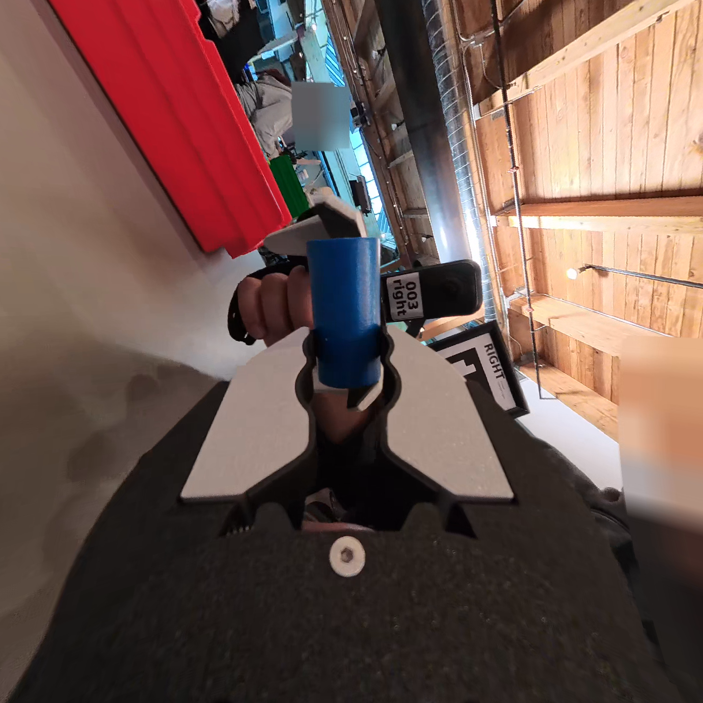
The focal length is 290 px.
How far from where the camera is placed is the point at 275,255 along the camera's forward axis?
299.8cm

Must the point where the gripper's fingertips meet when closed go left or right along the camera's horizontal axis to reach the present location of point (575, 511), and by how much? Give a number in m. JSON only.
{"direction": "right", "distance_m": 0.046}

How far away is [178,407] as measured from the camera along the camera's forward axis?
199mm

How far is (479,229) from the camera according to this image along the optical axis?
3.702 meters

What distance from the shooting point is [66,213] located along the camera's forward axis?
17.5 centimetres

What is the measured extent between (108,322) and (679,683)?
1.419 ft

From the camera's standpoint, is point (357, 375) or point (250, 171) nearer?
point (357, 375)

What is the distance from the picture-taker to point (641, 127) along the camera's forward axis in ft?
7.510

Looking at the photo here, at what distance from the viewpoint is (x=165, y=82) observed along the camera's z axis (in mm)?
271

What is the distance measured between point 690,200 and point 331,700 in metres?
3.321

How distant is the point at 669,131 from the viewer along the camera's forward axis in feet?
7.022

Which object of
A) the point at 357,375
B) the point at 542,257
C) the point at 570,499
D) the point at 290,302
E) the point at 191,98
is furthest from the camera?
the point at 542,257

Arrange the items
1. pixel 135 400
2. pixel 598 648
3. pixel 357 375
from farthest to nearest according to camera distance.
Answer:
pixel 135 400 > pixel 357 375 > pixel 598 648

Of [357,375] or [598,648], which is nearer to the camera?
[598,648]

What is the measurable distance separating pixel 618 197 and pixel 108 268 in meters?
3.832

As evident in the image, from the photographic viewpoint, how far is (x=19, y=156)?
16.0cm

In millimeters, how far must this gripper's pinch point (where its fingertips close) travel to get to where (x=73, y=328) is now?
138

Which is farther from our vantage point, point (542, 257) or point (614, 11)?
point (542, 257)

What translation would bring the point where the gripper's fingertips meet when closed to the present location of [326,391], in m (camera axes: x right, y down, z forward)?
(-0.013, 0.032, 0.020)

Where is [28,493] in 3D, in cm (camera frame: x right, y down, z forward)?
(-11.5, 5.1, 10.5)

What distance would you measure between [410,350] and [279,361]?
0.047m

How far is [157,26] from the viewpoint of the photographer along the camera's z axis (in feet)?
0.832

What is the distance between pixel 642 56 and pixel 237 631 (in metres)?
3.649

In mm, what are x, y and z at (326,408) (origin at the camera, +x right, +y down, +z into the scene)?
(-38, 89, 456)

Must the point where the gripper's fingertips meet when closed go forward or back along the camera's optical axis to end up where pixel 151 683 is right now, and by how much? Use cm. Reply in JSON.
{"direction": "back", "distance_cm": 10.6}

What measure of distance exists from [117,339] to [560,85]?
4158mm

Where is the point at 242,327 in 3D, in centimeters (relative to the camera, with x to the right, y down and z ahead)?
(-8.9, -2.0, 24.1)
